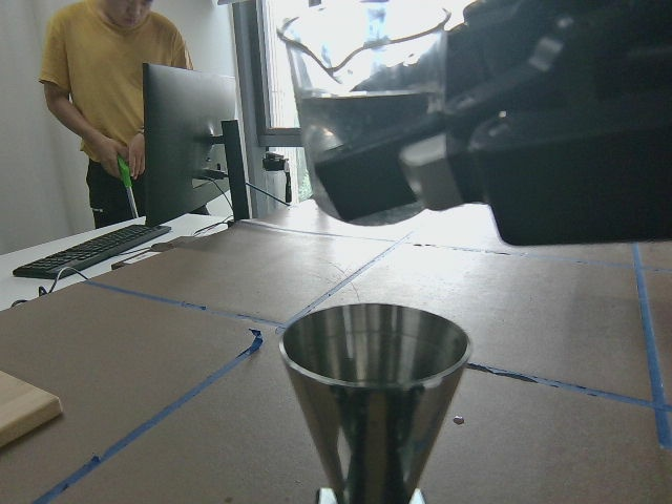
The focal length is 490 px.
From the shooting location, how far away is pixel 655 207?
0.108m

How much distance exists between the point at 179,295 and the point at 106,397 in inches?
10.39

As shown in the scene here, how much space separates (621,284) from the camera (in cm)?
70.8

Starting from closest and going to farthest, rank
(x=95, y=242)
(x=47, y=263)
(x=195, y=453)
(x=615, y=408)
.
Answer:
(x=195, y=453), (x=615, y=408), (x=47, y=263), (x=95, y=242)

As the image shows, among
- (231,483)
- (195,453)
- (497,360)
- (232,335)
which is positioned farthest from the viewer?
(232,335)

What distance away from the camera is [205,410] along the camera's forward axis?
453mm

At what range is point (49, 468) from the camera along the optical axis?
1.257 ft

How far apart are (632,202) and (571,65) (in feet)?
0.120

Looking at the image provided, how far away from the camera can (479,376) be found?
1.599 feet

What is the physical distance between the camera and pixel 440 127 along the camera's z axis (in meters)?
0.145

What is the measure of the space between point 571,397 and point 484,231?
594 millimetres

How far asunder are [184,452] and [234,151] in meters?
0.900

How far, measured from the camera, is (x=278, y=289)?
0.740 metres

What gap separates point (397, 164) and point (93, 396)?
0.447 meters

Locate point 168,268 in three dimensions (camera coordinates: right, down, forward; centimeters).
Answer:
(-29.1, 2.3, 84.7)

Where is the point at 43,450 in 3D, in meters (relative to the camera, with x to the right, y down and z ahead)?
(-0.244, 0.163, 0.404)

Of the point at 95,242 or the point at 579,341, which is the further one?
the point at 95,242

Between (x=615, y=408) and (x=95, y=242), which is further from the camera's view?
(x=95, y=242)

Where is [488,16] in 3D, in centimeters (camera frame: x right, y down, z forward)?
(5.1, -8.0, 16.4)

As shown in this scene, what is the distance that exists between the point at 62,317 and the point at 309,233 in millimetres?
510

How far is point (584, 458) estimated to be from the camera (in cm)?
37.3

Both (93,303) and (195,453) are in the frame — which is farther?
(93,303)

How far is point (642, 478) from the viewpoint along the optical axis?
0.350 metres
